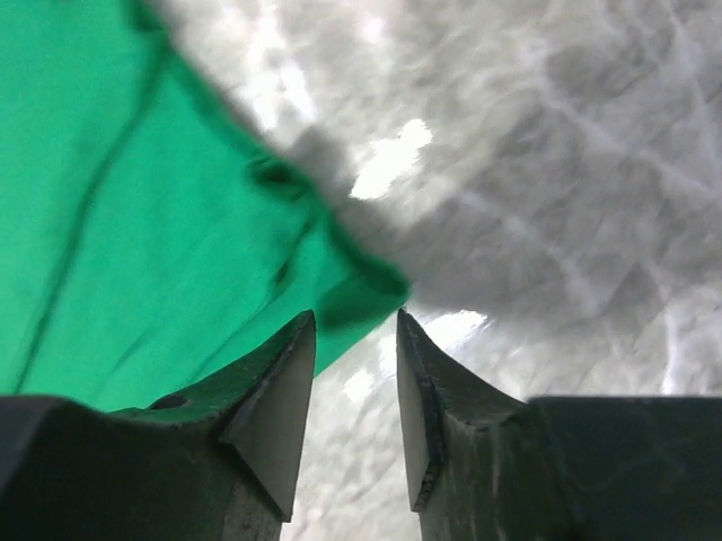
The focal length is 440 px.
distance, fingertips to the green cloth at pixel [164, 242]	0.09 meters
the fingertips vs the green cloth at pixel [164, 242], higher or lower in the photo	lower
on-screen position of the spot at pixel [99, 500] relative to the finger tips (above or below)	below
